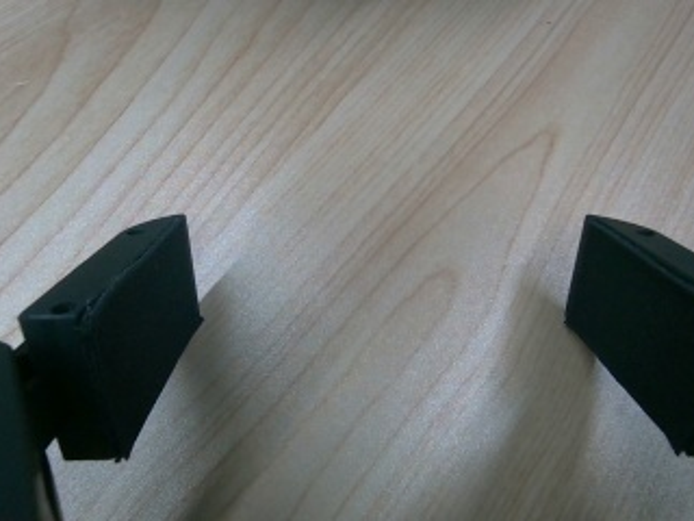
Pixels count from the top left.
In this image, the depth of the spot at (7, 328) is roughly 10 centimetres.
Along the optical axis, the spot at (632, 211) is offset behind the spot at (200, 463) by 2 centimetres.
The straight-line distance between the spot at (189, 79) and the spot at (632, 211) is 12 centimetres.
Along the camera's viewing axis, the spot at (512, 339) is 10 centimetres out.
